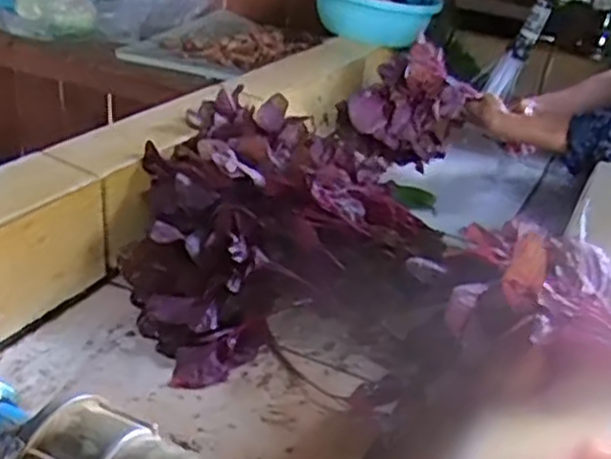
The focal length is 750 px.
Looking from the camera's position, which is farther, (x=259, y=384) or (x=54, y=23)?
(x=54, y=23)

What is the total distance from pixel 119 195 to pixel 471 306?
1.646 feet

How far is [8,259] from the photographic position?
0.773m

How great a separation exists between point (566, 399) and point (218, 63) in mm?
1255

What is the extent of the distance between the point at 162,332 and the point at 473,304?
381 millimetres

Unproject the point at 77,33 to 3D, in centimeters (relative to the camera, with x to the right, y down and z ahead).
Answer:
(-52.9, -45.5, 174.7)

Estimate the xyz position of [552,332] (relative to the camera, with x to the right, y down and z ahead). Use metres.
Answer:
(0.183, 0.077, 0.553)

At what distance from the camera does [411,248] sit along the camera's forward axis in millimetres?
993

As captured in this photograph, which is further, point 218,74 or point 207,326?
point 218,74

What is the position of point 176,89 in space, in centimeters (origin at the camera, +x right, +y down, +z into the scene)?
(-28.5, -31.0, 166.8)

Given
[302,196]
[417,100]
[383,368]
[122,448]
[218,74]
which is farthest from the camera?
[218,74]

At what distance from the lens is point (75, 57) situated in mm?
1773

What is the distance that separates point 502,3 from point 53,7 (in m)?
1.090

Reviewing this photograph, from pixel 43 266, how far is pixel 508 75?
0.862 meters

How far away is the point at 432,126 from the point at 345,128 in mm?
141

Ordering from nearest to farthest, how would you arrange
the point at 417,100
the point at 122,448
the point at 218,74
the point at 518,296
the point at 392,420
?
the point at 122,448
the point at 518,296
the point at 392,420
the point at 417,100
the point at 218,74

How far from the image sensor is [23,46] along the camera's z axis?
184.0 centimetres

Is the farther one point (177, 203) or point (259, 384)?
point (177, 203)

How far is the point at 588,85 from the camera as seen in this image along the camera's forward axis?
143.5 cm

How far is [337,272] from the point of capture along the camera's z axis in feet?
3.023

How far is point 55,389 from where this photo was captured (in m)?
0.764

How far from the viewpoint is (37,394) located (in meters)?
0.751

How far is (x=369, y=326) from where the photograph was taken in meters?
0.891
